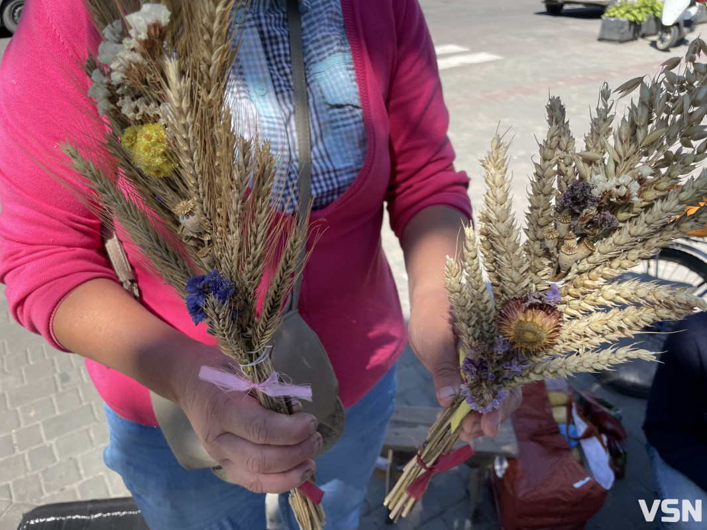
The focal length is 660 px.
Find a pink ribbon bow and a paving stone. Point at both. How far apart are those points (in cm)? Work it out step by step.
Pink ribbon bow: at (250, 384), depth ≈ 58.1 cm
Paving stone: at (69, 422), depth ≈ 158.2 cm
Gap in the image plane ≈ 65.0 cm
Depth gap = 158.2 − 58.1 = 100.1 cm
Straight-line distance = √(gap in the image plane² + depth gap²) = √(65.0² + 100.1²) = 119.4 cm
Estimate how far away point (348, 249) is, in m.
0.729
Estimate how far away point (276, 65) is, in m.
0.659
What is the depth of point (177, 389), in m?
0.600
